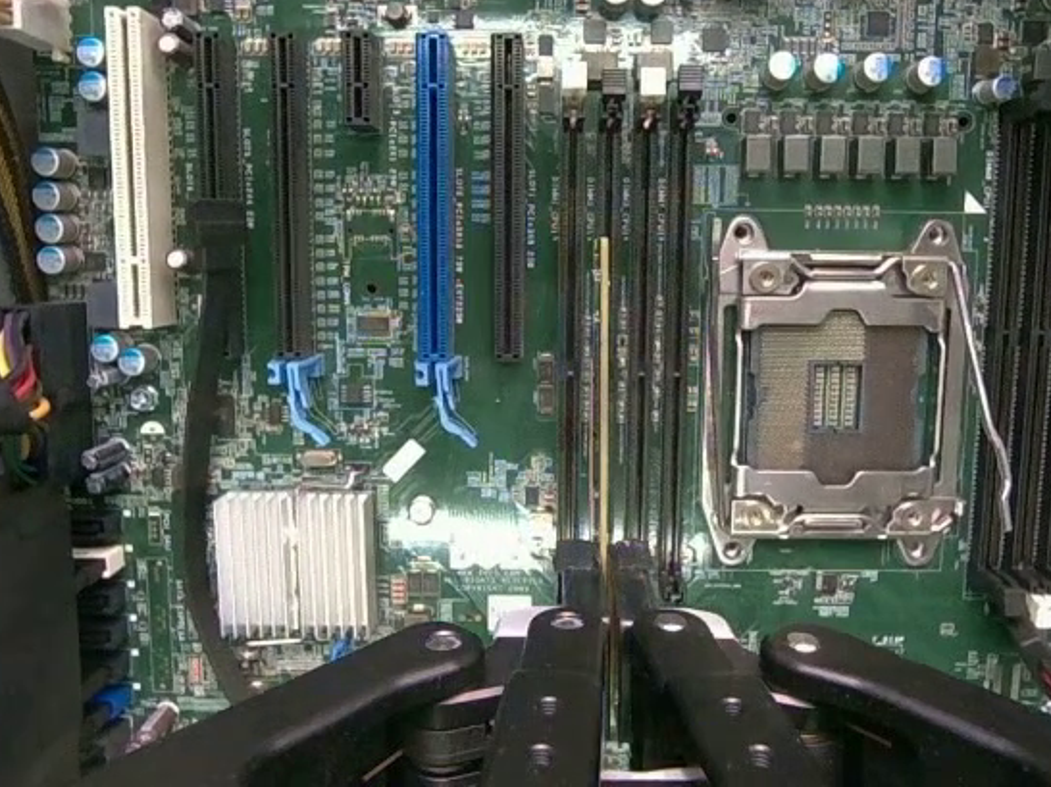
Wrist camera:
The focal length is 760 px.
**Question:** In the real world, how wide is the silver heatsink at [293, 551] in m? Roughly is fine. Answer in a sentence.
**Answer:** A grasp on the silver heatsink at [293, 551] requires a jaw opening of about 0.05 m.

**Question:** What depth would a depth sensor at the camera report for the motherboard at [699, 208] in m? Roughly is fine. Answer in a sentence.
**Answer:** The distance between the camera and the motherboard at [699, 208] comes out to 0.22 m.

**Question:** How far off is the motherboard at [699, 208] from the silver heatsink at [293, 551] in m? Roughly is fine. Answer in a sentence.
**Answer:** Between the silver heatsink at [293, 551] and the motherboard at [699, 208], the distance is 0.15 m.

